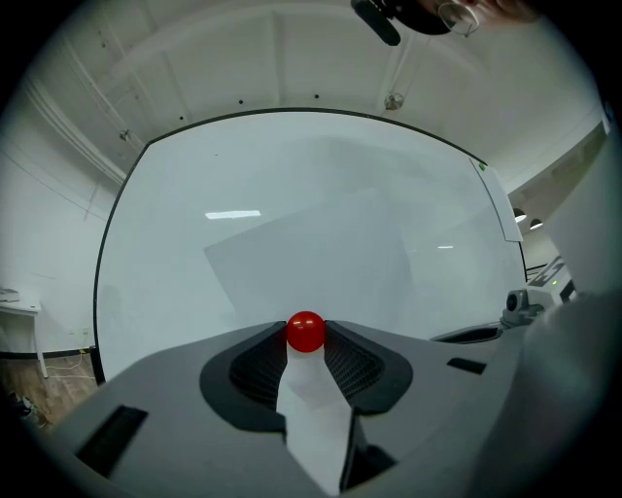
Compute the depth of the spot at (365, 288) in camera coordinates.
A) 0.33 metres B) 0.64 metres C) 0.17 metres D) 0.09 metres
C) 0.17 metres

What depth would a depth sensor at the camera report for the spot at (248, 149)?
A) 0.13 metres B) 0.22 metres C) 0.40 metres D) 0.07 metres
B) 0.22 metres

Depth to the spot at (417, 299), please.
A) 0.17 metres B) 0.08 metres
A) 0.17 metres

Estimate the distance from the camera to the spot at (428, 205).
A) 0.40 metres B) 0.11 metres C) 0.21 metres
C) 0.21 metres

